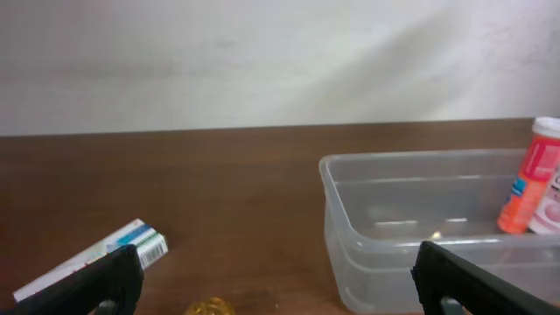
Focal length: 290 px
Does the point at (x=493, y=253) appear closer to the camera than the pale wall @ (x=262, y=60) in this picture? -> Yes
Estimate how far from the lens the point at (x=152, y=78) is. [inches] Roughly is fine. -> Depth: 22 inches.
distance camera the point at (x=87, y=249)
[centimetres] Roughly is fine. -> 29 centimetres.
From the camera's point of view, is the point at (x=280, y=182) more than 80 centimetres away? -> No
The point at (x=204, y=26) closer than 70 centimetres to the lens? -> Yes
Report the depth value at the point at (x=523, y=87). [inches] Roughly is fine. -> It's 25 inches away.
